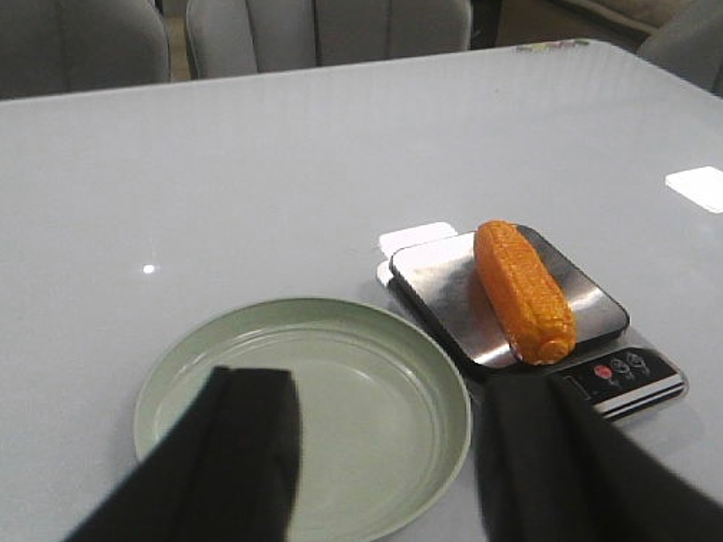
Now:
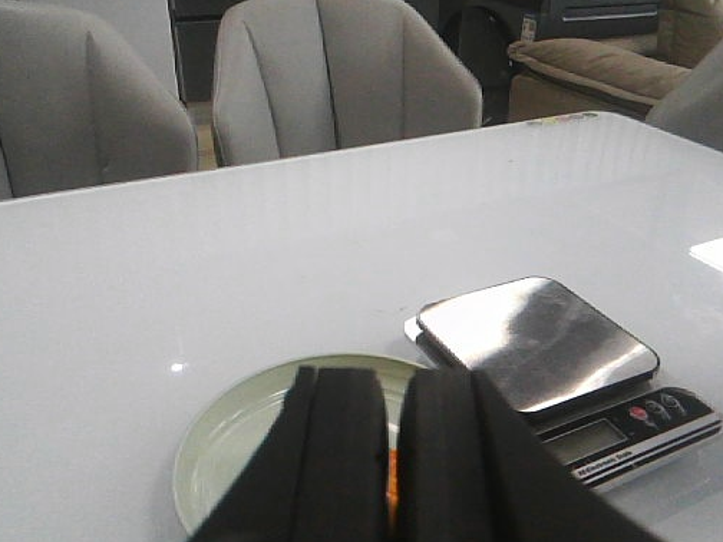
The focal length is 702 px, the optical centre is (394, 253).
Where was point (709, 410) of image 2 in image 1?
[673, 372]
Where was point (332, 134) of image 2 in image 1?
[312, 39]
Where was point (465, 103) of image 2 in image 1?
[454, 16]
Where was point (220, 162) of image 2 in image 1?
[192, 65]
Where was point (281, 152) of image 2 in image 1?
[258, 57]
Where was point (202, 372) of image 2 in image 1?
[169, 306]
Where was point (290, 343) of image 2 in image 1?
[260, 279]
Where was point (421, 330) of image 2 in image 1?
[393, 275]
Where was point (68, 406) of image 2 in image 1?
[29, 336]
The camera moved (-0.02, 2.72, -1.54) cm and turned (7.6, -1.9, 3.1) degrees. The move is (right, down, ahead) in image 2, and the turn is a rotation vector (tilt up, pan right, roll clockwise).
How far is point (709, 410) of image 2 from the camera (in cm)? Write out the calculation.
Same point in image 1: (673, 372)
Lens distortion: small
Without the rotation = (673, 372) rotated by (-7.6, 1.9, -3.1) degrees = (718, 456)
Disparity in y = 456 - 410 = 46 px
Pixels from centre = 456 - 253 = 203 px
Depth = (focal length * move down - pixels from centre * move ahead) / disparity = (702 * 2.72 - 203 * (-1.54)) / 46 = (1909.44 - (-312.62)) / 46 = 2222.06 / 46 = 48.3 cm
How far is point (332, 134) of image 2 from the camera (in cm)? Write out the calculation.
Same point in image 1: (312, 39)
Lens distortion: small
Without the rotation = (312, 39) rotated by (-7.6, 1.9, -3.1) degrees = (329, 142)
Disparity in y = 142 - 134 = 8 px, too small to triangulate
Depth by eye ~ 127.7 cm
